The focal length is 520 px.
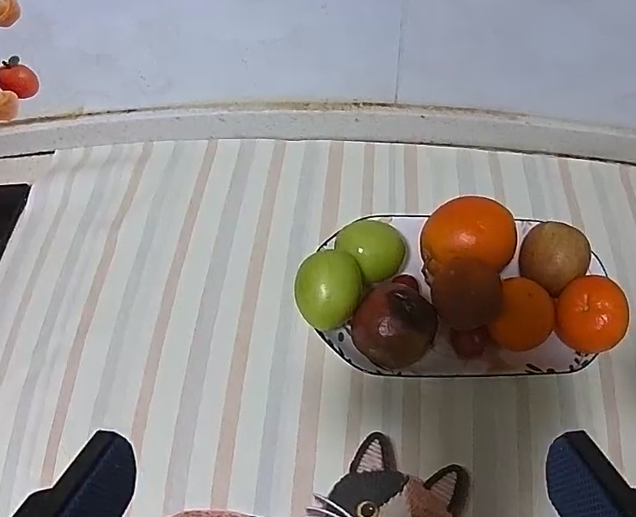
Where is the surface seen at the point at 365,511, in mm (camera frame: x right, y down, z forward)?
(35, 192, 357)

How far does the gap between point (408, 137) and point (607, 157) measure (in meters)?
0.25

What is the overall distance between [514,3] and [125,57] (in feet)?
1.32

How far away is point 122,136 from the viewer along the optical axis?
1.927ft

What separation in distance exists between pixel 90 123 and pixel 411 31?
387 mm

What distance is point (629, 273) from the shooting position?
0.46 m

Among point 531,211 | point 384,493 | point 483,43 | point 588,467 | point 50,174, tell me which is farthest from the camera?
point 50,174

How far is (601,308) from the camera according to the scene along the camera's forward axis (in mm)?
361

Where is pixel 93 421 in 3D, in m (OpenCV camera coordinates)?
(-0.199, 0.141, 0.406)

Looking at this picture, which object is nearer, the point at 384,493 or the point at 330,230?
the point at 384,493

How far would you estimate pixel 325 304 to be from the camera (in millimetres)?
386

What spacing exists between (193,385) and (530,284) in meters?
0.30

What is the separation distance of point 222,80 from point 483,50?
10.79 inches

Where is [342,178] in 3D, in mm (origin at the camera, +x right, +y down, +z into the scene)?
(26, -86, 544)

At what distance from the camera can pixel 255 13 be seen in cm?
45.8

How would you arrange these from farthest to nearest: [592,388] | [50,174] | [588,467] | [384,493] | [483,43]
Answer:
[50,174], [483,43], [592,388], [384,493], [588,467]

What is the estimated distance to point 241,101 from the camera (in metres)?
0.56

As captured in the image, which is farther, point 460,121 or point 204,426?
point 460,121

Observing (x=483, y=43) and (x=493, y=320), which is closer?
(x=493, y=320)

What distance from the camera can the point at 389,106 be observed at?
0.54m

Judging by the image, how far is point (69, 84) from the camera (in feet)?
1.75

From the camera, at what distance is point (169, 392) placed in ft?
1.38

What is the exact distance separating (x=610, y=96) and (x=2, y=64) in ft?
2.30
